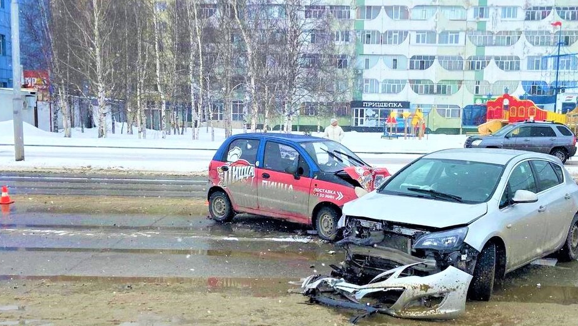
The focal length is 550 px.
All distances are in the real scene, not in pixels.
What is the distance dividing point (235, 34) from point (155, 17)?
590 centimetres

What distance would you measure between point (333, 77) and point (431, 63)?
806 inches

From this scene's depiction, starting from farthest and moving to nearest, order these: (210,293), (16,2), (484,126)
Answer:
(484,126) → (16,2) → (210,293)

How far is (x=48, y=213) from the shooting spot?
35.6 ft

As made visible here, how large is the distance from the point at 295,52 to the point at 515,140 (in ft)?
63.9

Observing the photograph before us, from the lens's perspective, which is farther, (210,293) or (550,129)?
(550,129)

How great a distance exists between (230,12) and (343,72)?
24.5 metres

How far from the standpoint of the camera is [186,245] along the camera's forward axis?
829 centimetres

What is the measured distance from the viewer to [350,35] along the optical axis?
63.4 metres

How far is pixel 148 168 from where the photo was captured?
64.4 ft

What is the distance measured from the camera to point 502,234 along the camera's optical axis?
5710 millimetres

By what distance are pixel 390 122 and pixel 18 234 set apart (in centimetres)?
3440

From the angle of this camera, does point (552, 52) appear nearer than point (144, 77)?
No

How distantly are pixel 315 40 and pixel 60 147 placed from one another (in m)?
27.4

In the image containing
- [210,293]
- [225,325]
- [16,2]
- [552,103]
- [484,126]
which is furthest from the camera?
[552,103]

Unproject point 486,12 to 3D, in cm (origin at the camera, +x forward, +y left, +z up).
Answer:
(6279, -2287, 1738)

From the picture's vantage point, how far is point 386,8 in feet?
210

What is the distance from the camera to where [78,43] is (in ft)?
130

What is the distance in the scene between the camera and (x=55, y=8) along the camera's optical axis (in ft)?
132

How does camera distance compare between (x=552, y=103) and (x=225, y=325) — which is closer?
(x=225, y=325)

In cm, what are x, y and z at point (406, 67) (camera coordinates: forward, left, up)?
(6461, -1395, 1127)

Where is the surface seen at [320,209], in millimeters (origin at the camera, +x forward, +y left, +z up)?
(8711, -504, -740)

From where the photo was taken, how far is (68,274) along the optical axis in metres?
6.76
